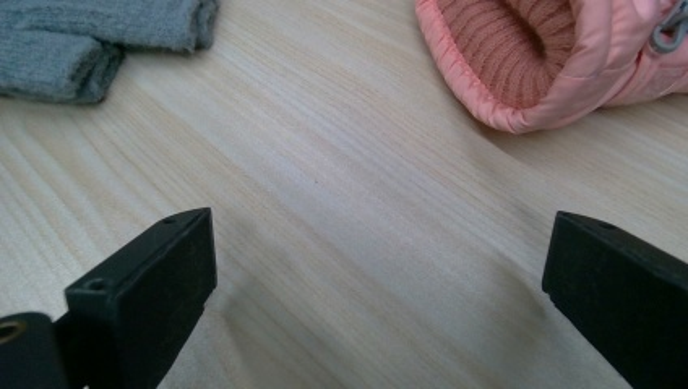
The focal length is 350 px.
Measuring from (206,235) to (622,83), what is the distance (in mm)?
126

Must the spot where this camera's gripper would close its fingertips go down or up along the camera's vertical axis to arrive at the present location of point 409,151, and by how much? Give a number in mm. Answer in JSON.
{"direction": "up", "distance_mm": 22}

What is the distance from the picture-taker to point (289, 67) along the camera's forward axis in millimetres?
143

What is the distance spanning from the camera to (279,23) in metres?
0.15

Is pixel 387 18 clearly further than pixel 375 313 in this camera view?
Yes

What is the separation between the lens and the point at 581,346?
0.316 feet

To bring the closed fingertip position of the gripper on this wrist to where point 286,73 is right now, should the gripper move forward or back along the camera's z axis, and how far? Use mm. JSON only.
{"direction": "forward", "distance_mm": 29}

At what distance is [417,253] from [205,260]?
0.202 feet

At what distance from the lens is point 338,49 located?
14.7 centimetres

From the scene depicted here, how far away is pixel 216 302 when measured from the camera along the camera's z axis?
0.10m

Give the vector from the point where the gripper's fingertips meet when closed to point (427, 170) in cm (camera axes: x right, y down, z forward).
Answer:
(2.0, -1.4, 0.8)

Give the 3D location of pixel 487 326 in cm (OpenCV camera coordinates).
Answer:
(4.1, 3.7, 9.9)

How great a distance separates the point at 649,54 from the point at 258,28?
14.0 centimetres

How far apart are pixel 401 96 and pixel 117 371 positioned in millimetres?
119

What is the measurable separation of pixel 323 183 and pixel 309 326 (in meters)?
0.04

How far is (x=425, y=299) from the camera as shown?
0.10m

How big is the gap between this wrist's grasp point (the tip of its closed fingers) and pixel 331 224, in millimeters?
13

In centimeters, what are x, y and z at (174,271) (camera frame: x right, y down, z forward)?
(-3.2, 1.5, 6.7)

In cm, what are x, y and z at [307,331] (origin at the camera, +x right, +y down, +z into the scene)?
(-1.0, 3.9, 9.9)

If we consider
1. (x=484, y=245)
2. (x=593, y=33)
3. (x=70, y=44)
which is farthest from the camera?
(x=70, y=44)

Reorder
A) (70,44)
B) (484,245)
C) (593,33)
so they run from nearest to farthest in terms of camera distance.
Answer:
1. (593,33)
2. (484,245)
3. (70,44)

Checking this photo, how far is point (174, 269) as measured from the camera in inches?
2.62

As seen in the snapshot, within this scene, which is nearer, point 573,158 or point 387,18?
point 573,158

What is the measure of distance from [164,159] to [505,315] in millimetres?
121

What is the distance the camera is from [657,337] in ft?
0.19

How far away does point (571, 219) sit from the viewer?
0.253 feet
